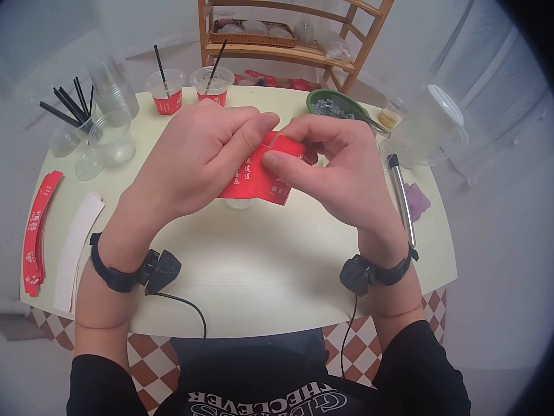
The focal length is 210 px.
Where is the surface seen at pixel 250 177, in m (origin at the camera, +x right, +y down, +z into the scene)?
(-0.023, -0.026, 0.182)

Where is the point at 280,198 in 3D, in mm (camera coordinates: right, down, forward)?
(3, -9, 202)

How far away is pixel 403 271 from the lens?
22.6cm

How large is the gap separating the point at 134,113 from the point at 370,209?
560 mm

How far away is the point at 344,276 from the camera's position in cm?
23.5

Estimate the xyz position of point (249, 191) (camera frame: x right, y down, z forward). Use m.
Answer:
(-0.024, -0.014, 0.187)

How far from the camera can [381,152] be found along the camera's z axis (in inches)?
19.74

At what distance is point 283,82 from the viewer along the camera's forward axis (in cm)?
102.2

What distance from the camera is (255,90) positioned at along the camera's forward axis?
51.4 centimetres

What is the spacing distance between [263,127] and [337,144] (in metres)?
0.063

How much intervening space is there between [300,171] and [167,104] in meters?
0.409

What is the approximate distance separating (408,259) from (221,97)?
46.8 centimetres

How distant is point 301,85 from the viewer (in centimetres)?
102.5

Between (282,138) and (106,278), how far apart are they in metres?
0.234

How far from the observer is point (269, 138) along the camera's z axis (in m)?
0.174

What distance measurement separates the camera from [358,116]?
1.640 feet

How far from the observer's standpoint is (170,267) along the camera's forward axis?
211 mm
